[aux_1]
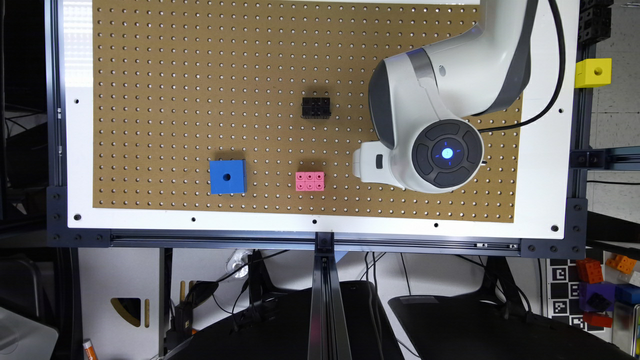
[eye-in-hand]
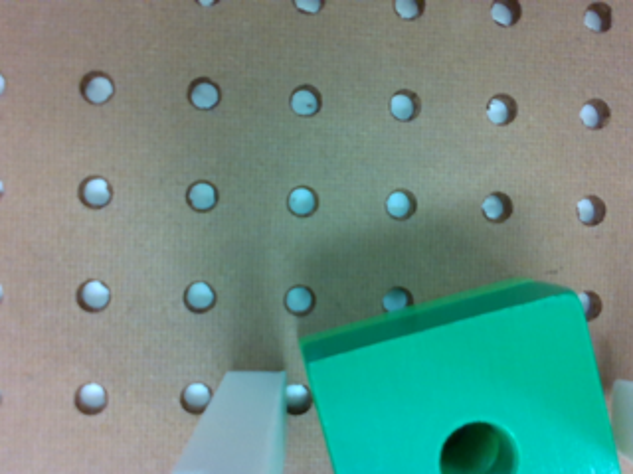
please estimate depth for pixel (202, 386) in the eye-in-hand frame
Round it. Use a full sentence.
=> Pixel (202, 386) in the eye-in-hand frame lies at roughly 0.15 metres from the camera.
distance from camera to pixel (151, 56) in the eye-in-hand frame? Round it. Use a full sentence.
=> The distance from the camera to pixel (151, 56) in the eye-in-hand frame comes out to 0.15 metres.
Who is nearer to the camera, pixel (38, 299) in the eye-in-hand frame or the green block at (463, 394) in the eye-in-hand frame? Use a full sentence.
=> Comparing how far pixel (38, 299) in the eye-in-hand frame and the green block at (463, 394) in the eye-in-hand frame are from the camera, the nearer is the green block at (463, 394) in the eye-in-hand frame.
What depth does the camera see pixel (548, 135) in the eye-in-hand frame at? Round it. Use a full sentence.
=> The z-distance from the camera to pixel (548, 135) in the eye-in-hand frame is 0.16 metres.
